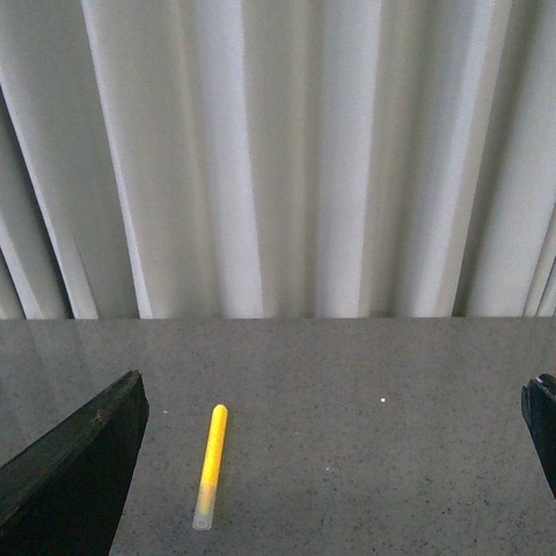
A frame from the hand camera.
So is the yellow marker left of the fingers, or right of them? Left.
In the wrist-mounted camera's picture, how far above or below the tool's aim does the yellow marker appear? Down 295 mm.
